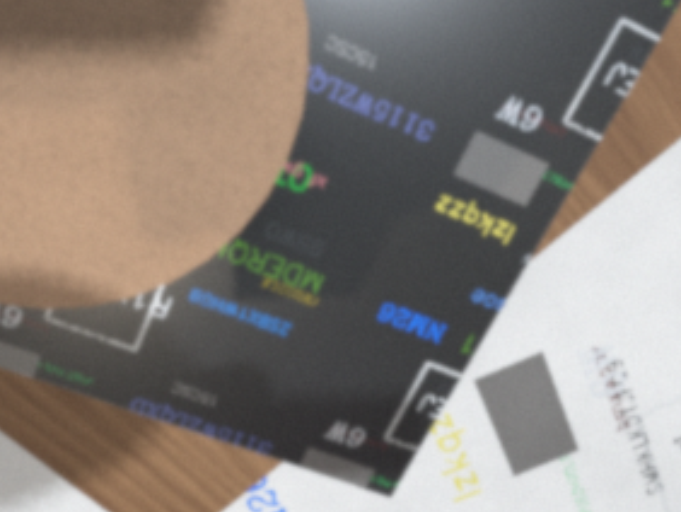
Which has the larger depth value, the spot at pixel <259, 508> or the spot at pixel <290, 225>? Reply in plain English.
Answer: The spot at pixel <259, 508> is the more distant one.
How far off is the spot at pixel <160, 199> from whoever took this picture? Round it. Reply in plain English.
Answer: That's 15 centimetres.
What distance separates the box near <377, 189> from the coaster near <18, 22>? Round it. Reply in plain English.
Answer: Approximately 6 centimetres.
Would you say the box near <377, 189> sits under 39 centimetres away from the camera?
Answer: yes
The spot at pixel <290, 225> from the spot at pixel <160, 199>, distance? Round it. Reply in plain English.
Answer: Estimated: 2 centimetres.
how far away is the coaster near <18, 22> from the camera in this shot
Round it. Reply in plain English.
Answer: Close to 14 centimetres.
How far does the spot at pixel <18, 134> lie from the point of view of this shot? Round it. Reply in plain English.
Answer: Depth: 15 centimetres.
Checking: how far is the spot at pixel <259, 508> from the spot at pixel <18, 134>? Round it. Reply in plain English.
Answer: Somewhere around 14 centimetres.
